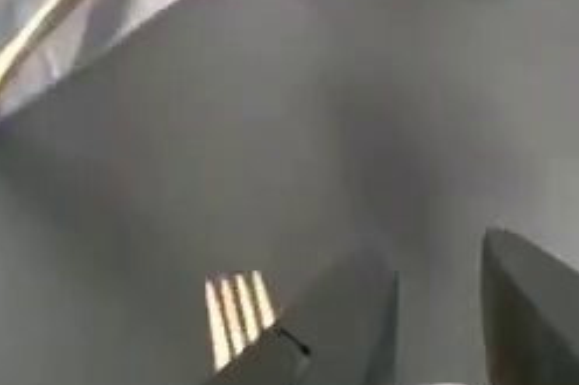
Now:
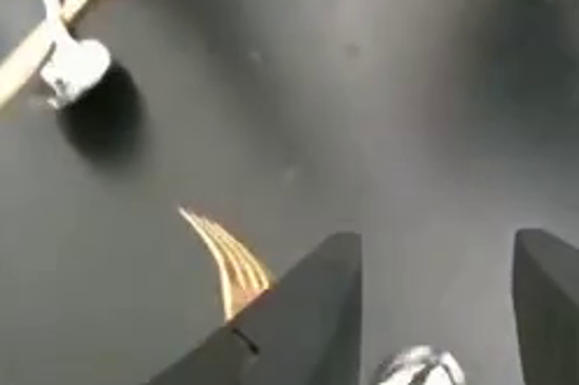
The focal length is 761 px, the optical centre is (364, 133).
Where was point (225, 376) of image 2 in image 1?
on the gripper
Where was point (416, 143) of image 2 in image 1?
out of view
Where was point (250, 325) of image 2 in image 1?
on the gripper
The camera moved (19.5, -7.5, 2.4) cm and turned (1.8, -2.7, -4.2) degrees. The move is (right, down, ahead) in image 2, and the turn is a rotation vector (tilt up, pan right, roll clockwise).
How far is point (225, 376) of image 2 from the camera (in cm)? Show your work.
Same point in image 1: it moves with the camera, so can't triangulate
Depth ≈ 6.4 cm
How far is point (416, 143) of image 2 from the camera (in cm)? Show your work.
Same point in image 1: out of view, so can't triangulate
Depth ≈ 28.4 cm
